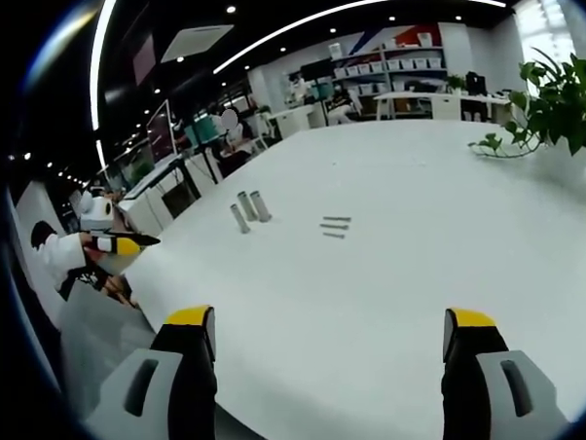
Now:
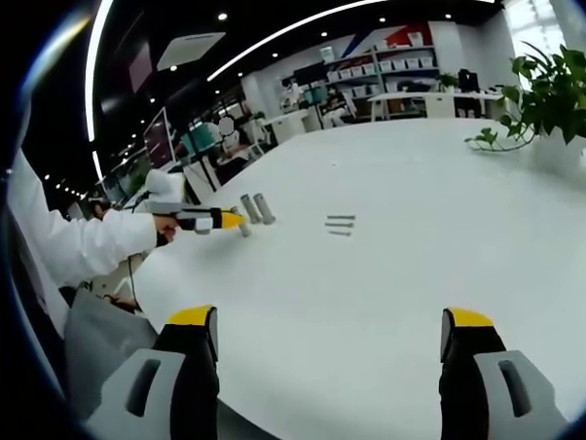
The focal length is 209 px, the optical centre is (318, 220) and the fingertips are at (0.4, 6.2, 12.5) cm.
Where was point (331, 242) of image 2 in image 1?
[327, 242]
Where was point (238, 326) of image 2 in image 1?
[232, 324]
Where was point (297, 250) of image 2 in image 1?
[291, 250]
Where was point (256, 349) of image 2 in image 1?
[248, 348]
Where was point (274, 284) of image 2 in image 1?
[267, 284]
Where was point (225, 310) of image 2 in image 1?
[220, 307]
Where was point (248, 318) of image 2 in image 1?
[242, 316]
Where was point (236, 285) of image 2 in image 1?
[230, 283]
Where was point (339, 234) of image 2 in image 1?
[333, 236]
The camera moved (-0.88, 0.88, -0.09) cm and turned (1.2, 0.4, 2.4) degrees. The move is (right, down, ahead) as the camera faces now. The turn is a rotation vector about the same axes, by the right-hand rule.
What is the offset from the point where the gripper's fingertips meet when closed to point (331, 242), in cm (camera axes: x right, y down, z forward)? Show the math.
Match in image 1: (327, 242)
Lens distortion: small
Corrected for the turn = (327, 242) rotated by (-1.2, -0.4, -2.4) degrees = (327, 246)
Disparity in x = 327 − 331 = -4 px, too small to triangulate
Depth by eye ≈ 31.7 cm
Right of the camera = (x − centre x) × depth / focal length = (331 − 318) × 31.7 / 209 = 2.0 cm
Down from the camera = (y − centre y) × depth / focal length = (242 − 220) × 31.7 / 209 = 3.3 cm
Offset = (right, down, depth) − fingertips = (2.0, 3.3, 31.7) − (0.4, 6.2, 12.5) = (1.6, -2.9, 19.2) cm
Between the fingers? no
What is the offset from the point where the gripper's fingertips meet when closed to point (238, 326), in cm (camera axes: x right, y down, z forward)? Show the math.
Match in image 1: (232, 324)
Lens distortion: too large to triangulate
Depth by eye ≈ 22.8 cm
Right of the camera ≈ -10.2 cm
Down from the camera ≈ 13.6 cm
Offset = (right, down, depth) − fingertips = (-10.2, 13.6, 22.8) − (0.4, 6.2, 12.5) = (-10.6, 7.4, 10.3) cm
Between the fingers? no
